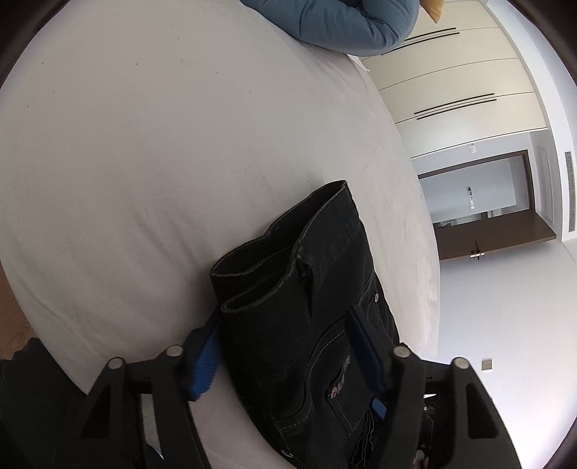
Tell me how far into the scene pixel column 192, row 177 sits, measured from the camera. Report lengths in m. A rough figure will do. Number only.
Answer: 0.13
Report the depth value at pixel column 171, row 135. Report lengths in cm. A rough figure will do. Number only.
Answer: 12
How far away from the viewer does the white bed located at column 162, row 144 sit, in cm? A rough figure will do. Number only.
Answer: 12
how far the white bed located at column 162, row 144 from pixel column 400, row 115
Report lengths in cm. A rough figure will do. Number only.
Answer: 270
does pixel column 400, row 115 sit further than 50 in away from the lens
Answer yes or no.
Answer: yes
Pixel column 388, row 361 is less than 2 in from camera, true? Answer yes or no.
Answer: no
